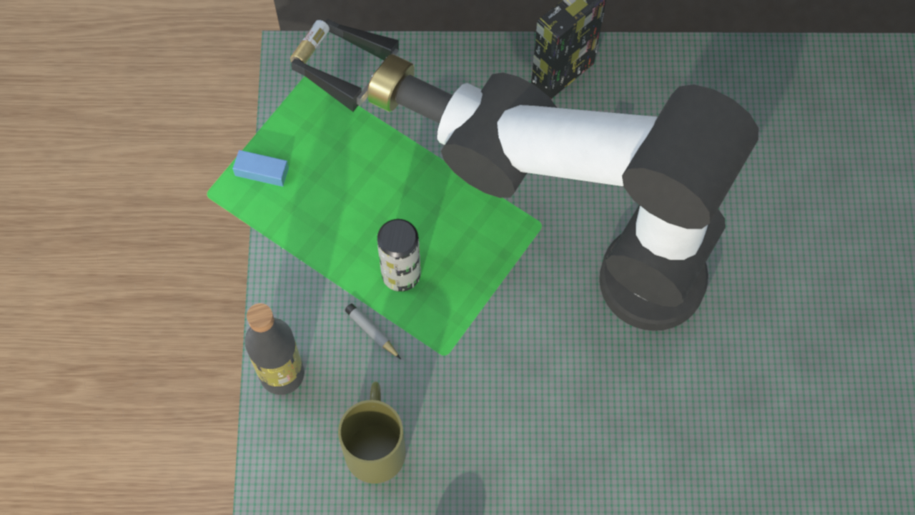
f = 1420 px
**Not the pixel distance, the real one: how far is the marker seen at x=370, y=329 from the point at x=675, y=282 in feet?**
1.4 ft.

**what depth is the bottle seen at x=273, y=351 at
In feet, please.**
5.6 ft.

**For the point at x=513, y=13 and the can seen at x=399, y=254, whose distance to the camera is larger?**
The point at x=513, y=13.

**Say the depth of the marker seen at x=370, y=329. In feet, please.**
6.1 ft.

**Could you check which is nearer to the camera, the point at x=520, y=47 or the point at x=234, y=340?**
The point at x=520, y=47.

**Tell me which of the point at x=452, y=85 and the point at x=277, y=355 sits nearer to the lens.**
The point at x=277, y=355.

